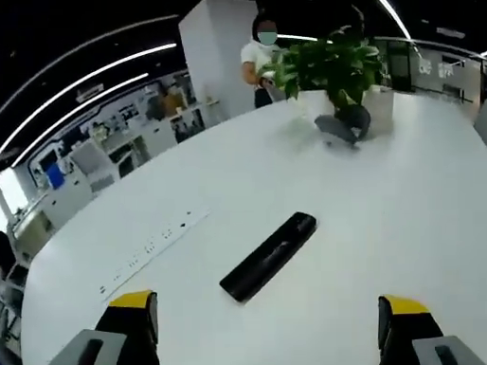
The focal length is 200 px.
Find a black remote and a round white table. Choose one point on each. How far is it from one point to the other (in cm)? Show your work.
Black remote: pixel (268, 256), depth: about 23.9 cm
Round white table: pixel (412, 199), depth: about 27.6 cm
Offset in the image plane: about 25.0 cm
Depth offset = 27.6 - 23.9 = 3.7 cm
Straight-line distance = sqrt(offset in the image plane^2 + depth offset^2) = sqrt(25.0^2 + 3.7^2) = 25.3 cm
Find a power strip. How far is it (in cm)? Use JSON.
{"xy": [152, 246], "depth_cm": 30.7}
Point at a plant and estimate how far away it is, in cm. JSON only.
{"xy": [332, 62], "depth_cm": 42.1}
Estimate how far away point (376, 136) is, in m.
0.50
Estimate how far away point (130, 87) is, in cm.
353.7
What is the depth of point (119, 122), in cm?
361.0
